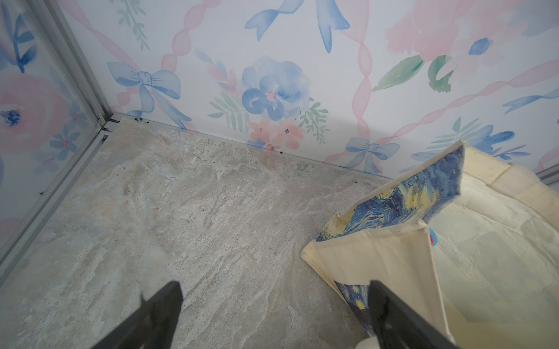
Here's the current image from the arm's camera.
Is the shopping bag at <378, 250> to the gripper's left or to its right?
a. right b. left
a. right
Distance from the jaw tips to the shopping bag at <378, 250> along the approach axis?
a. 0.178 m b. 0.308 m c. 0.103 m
c. 0.103 m
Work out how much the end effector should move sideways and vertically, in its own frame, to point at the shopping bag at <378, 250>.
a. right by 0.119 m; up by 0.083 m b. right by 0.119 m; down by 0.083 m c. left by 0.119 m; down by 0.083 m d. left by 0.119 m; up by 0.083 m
b. right by 0.119 m; down by 0.083 m
